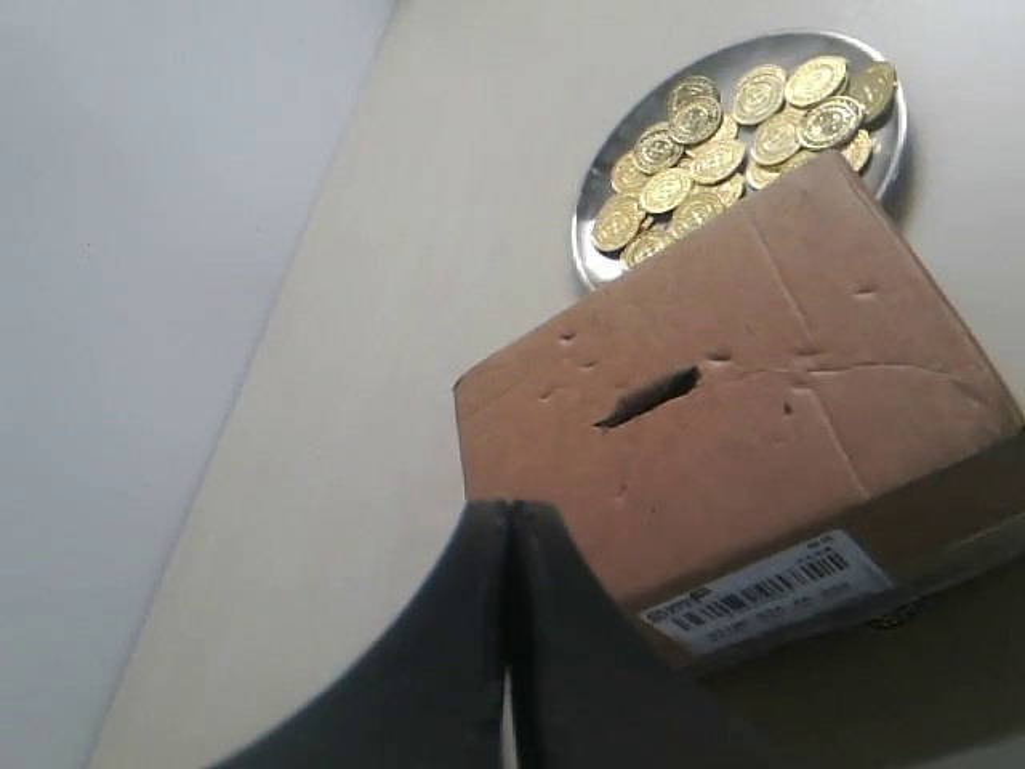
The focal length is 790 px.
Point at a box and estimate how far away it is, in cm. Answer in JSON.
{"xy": [766, 428], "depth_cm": 26.4}
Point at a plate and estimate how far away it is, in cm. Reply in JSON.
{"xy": [785, 48], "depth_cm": 47.2}
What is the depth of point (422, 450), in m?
0.521
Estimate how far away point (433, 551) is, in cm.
47.5
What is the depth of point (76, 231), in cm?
60.5
